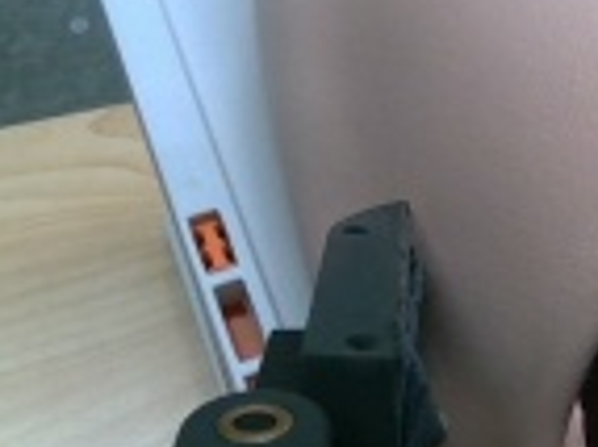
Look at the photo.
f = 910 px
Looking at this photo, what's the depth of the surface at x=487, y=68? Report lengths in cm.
9.7
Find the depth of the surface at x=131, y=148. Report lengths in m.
0.339
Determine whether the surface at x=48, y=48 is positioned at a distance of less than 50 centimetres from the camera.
nope
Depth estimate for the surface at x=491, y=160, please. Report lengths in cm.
9.5
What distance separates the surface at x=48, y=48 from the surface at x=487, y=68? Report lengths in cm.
107.7
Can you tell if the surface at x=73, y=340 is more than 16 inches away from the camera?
nope
